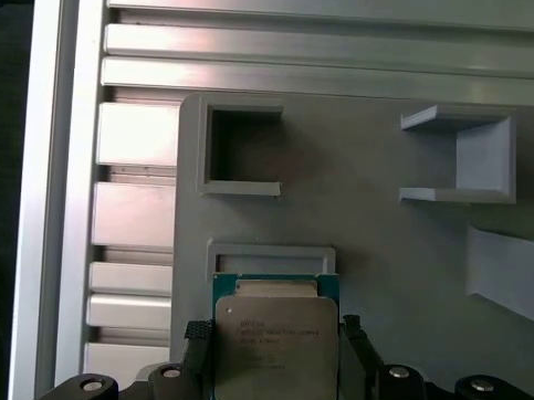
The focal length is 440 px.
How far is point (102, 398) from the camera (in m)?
0.102
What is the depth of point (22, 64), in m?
1.084
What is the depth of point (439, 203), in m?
0.211
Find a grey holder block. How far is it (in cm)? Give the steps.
Pixel: (483, 132)
Edges: (457, 106), (457, 201)
Size in pixels = 201 - 106 = 95 px
Actual size ≈ 3.8 cm
Depth = focal length · actual size / size in pixels = 440 · 3.8 / 95 = 17.6 cm
